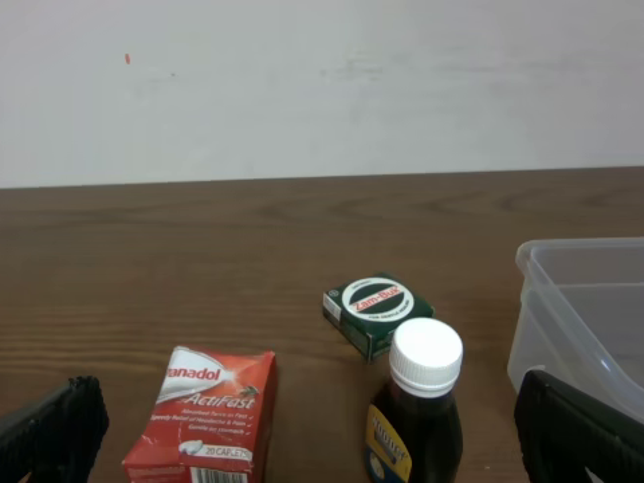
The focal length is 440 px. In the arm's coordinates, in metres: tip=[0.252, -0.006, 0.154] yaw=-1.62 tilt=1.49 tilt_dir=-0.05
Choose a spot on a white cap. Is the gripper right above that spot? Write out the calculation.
White cap: pixel (425, 356)
Going straight down, the gripper lands: below the picture
Gap right in the picture ≈ 0.052 m
Gap up in the picture ≈ 0.067 m
Picture right, in the arm's axes = (cos(yaw), sin(yaw)) = (cos(-1.62), sin(-1.62)) = (-0.049, -0.999)
Picture up, in the arm's axes = (-sin(yaw), cos(yaw)) = (0.999, -0.049)
Move = gap right × picture right + gap up × picture up = 0.052 × (-0.049, -0.999) + 0.067 × (0.999, -0.049) = (0.064, -0.055) m
Goal = tip + move = (0.252, -0.006) + (0.064, -0.055) = (0.316, -0.061) m
Distance to move = √(0.064² + (-0.055)²) = 0.084 m
Lined up (within 0.02 m)? 0.084 ≥ 0.02, so no
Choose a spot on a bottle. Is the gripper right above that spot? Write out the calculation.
Bottle: pixel (413, 438)
Going straight down, the gripper lands: below the picture
Gap right in the picture ≈ 0.051 m
Gap up in the picture ≈ 0.060 m
Picture right, in the arm's axes = (cos(yaw), sin(yaw)) = (cos(-1.62), sin(-1.62)) = (-0.049, -0.999)
Picture up, in the arm's axes = (-sin(yaw), cos(yaw)) = (0.999, -0.049)
Move = gap right × picture right + gap up × picture up = 0.051 × (-0.049, -0.999) + 0.060 × (0.999, -0.049) = (0.057, -0.054) m
Goal = tip + move = (0.252, -0.006) + (0.057, -0.054) = (0.309, -0.060) m
Distance to move = √(0.057² + (-0.054)²) = 0.079 m
Lined up (within 0.02 m)? 0.079 ≥ 0.02, so no
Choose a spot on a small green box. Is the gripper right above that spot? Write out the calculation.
Small green box: pixel (372, 302)
Going straight down, the gripper lands: below the picture
Gap right in the picture ≈ 0.056 m
Gap up in the picture ≈ 0.207 m
Picture right, in the arm's axes = (cos(yaw), sin(yaw)) = (cos(-1.62), sin(-1.62)) = (-0.049, -0.999)
Picture up, in the arm's axes = (-sin(yaw), cos(yaw)) = (0.999, -0.049)
Move = gap right × picture right + gap up × picture up = 0.056 × (-0.049, -0.999) + 0.207 × (0.999, -0.049) = (0.204, -0.066) m
Goal = tip + move = (0.252, -0.006) + (0.204, -0.066) = (0.456, -0.072) m
Distance to move = √(0.204² + (-0.066)²) = 0.214 m
Lined up (within 0.02 m)? 0.214 ≥ 0.02, so no
